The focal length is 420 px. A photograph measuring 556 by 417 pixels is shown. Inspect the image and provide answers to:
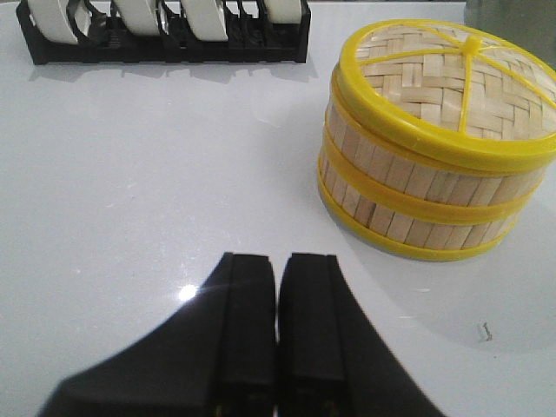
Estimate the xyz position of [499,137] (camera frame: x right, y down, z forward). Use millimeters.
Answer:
(169, -39, 329)

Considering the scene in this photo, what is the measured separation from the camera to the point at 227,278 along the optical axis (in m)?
0.10

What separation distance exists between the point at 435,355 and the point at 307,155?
261 mm

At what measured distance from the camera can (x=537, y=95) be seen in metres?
0.37

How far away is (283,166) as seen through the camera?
49.9 centimetres

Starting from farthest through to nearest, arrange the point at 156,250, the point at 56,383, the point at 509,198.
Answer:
the point at 156,250
the point at 509,198
the point at 56,383

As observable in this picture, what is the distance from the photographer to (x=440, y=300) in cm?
38.4

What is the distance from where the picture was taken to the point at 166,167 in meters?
0.48

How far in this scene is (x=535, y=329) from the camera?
368 mm

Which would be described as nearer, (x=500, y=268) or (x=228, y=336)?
(x=228, y=336)

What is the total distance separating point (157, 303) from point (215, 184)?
151 mm

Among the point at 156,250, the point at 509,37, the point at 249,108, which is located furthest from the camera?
the point at 509,37

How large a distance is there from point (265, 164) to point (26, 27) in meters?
0.39

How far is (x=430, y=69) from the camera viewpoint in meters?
0.37

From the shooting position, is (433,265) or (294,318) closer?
(294,318)

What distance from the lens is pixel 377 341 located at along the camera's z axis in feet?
0.27

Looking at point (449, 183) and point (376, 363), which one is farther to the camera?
point (449, 183)

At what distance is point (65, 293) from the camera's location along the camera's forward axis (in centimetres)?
36.4

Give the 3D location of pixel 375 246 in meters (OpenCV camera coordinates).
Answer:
(0.096, 0.057, 0.423)

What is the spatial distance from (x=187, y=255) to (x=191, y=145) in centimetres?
16.3

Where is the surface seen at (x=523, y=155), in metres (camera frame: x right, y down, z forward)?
(0.185, -0.026, 0.325)

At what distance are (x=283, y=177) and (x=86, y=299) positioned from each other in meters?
0.23
